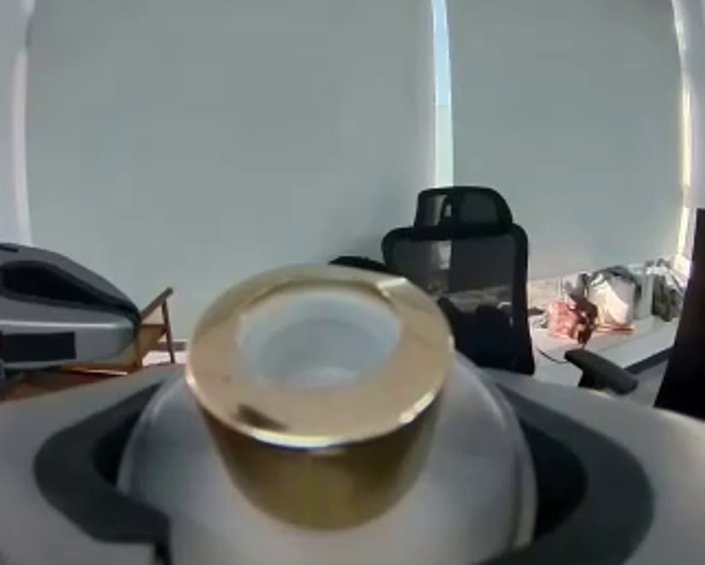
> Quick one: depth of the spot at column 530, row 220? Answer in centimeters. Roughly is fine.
Approximately 145 cm.
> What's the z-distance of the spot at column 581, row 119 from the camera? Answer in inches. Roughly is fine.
Approximately 52 in.
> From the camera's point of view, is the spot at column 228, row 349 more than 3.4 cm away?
Yes.
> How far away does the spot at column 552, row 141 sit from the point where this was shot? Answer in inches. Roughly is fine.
Approximately 53 in.
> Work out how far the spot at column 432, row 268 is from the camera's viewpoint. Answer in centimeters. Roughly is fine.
Approximately 115 cm.
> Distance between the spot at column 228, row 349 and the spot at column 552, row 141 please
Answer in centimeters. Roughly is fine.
Approximately 173 cm.
